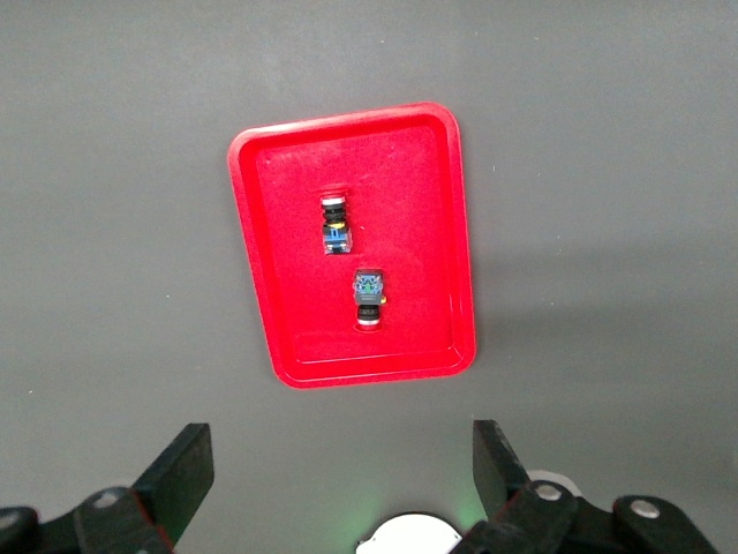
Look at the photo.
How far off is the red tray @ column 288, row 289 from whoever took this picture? 58.3 cm
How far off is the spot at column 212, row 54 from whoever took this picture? 50.7 cm
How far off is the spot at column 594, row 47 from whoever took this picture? 48.1 cm
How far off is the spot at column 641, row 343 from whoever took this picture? 57.5 cm
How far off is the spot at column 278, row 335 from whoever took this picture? 58.8 cm
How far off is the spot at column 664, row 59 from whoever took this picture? 48.1 cm
